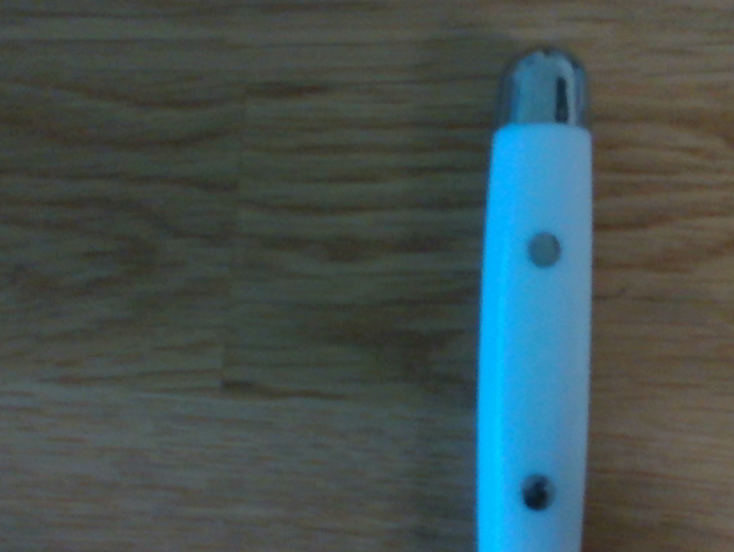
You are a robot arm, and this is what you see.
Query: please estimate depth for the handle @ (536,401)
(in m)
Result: It's 0.142 metres away.
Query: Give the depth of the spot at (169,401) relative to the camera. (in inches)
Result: Close to 6.1 inches.
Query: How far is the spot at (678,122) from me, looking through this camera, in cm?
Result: Its depth is about 16.6 centimetres.
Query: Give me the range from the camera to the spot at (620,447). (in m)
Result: 0.156 metres from the camera.
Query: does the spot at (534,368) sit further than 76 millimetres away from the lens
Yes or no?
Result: yes
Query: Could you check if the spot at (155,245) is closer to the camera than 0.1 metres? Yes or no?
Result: no
